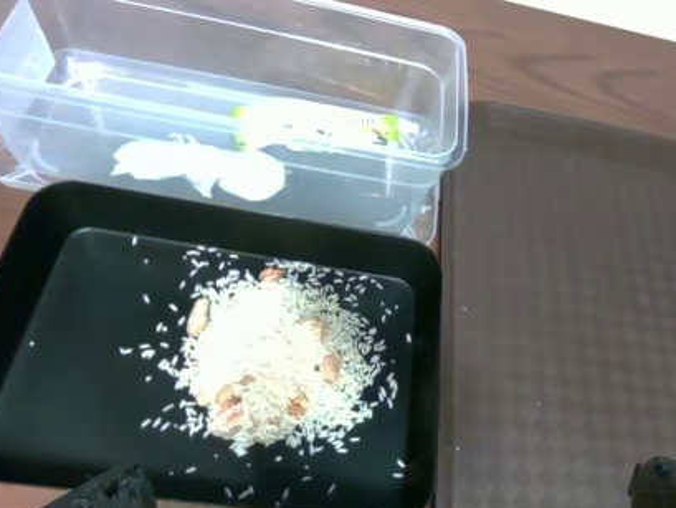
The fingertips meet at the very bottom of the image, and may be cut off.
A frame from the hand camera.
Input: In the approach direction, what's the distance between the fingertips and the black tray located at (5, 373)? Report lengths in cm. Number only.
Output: 19.8
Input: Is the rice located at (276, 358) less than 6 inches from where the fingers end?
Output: No.
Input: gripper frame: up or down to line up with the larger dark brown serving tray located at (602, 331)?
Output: down
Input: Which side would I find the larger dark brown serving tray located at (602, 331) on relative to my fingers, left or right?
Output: right
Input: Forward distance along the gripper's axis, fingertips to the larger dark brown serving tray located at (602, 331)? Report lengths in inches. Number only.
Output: 11.6
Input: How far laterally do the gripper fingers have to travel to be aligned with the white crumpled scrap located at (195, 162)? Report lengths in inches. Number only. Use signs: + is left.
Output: 5.2
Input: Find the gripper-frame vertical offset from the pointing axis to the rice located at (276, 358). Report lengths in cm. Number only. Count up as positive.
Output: -11.8
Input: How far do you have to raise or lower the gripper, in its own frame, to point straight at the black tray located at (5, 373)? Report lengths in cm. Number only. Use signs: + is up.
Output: -10.9
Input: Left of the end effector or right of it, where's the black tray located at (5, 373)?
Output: left
